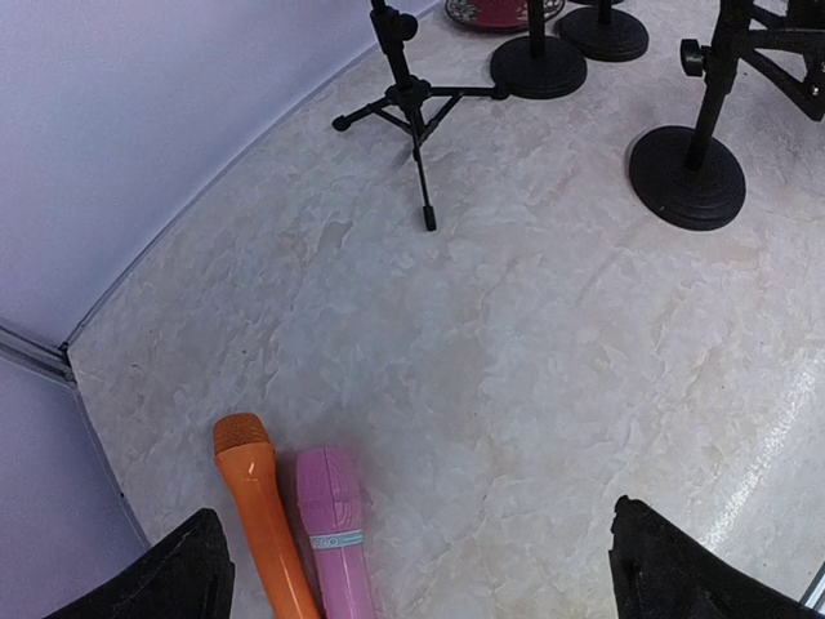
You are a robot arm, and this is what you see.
Projected onto the approach axis, the distance from the fingertips to the orange microphone at [264, 504] comes to 14.3 cm.
To be in line with the pink microphone at [334, 529], the fingertips should slide 5.3 cm to the left.
Lining my fingers up with the orange microphone at [264, 504] takes a sideways move of 10.8 cm to the left.
Looking down the gripper's axis, the fingertips are behind the pink microphone at [334, 529] by 12.0 cm.
